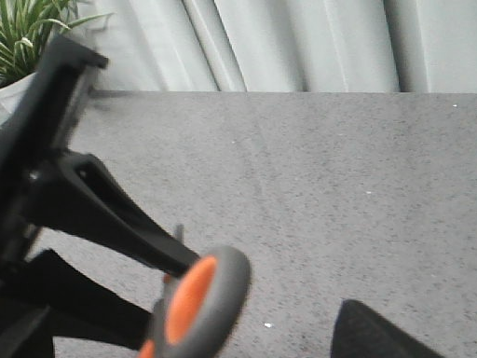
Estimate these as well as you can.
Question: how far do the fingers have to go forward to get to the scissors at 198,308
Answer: 0.7 in

